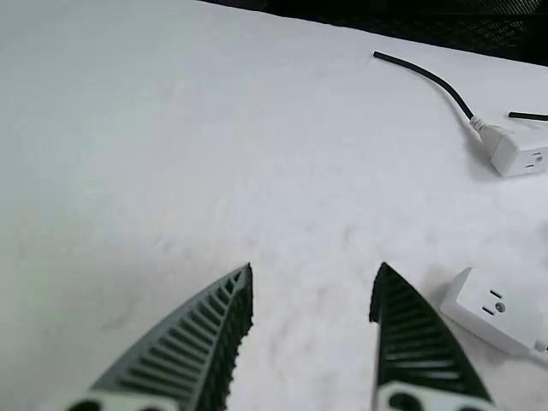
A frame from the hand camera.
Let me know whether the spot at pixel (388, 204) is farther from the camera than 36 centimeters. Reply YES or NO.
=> NO
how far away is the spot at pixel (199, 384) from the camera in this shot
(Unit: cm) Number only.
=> 8.2
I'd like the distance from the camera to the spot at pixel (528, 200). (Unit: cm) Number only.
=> 25.9
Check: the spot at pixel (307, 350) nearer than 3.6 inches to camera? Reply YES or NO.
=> NO
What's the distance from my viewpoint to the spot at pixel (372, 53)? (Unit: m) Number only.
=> 0.332
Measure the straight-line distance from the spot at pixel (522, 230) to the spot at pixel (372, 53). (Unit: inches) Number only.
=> 7.2
